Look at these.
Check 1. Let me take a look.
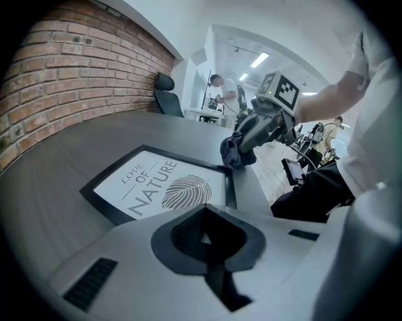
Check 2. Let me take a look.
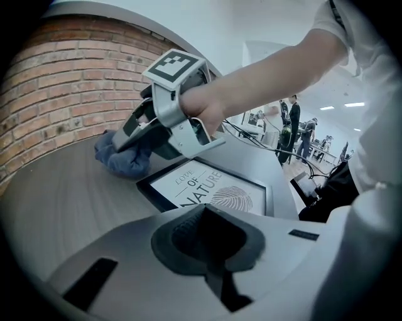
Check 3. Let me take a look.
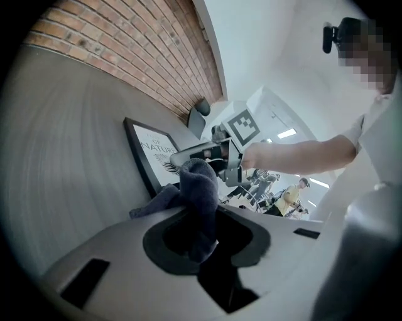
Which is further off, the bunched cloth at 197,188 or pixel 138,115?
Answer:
Pixel 138,115.
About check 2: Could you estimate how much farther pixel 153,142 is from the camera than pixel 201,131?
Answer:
About 2.9 centimetres.
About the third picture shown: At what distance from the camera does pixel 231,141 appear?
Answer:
About 16.1 centimetres.
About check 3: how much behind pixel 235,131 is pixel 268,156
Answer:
About 3.5 centimetres.
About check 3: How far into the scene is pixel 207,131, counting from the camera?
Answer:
About 158.2 centimetres.
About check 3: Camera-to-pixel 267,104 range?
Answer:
About 272.1 centimetres.
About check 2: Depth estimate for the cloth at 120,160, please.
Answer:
About 12.9 centimetres.
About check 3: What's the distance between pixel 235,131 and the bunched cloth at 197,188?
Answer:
About 11.8 centimetres.
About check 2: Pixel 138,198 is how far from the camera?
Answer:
About 12.4 centimetres.
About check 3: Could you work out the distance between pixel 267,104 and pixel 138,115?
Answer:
About 389.4 centimetres.
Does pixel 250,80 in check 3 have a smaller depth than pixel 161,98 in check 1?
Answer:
No.
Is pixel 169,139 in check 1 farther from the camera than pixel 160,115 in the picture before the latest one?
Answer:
Yes.
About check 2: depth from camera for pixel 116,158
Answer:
About 12.8 centimetres.
